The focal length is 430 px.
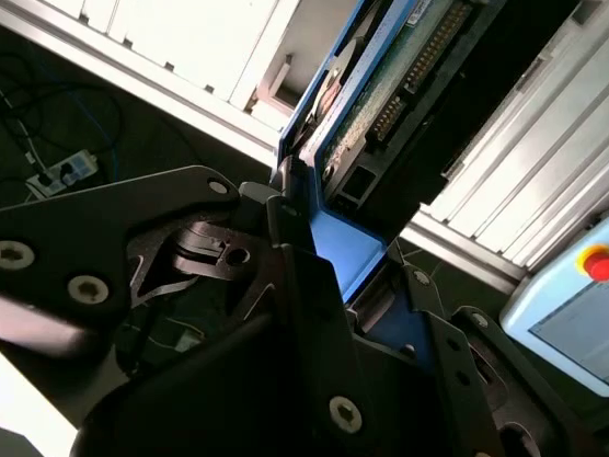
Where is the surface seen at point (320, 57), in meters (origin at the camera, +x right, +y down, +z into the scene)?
(0.014, -0.150, 0.382)

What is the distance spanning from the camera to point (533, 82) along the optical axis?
15.91 inches

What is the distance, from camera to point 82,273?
70 mm

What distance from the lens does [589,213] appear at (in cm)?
47.0

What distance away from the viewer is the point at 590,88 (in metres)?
0.41

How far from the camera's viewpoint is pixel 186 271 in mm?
105

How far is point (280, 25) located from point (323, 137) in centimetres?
25.6

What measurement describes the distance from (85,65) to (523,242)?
482mm

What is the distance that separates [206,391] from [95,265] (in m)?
0.03

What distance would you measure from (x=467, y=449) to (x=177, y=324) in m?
1.66

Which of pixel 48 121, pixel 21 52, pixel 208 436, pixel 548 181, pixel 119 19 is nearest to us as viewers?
pixel 208 436

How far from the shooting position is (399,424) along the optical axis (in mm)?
77

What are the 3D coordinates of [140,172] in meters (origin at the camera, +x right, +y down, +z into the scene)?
(-0.509, -0.174, 1.332)

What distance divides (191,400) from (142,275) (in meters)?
0.04

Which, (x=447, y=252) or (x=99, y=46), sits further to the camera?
(x=447, y=252)

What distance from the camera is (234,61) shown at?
0.39 metres

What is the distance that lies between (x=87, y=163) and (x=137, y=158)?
0.501 feet

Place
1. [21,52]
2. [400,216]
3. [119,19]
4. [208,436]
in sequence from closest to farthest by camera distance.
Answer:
[208,436] < [400,216] < [119,19] < [21,52]

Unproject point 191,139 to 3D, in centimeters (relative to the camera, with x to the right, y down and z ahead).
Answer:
(-33.8, -26.5, 128.6)

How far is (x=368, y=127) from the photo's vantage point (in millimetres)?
127

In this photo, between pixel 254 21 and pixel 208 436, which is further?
pixel 254 21

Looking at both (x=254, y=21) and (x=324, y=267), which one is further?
(x=254, y=21)

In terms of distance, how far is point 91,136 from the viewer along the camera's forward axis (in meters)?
1.27
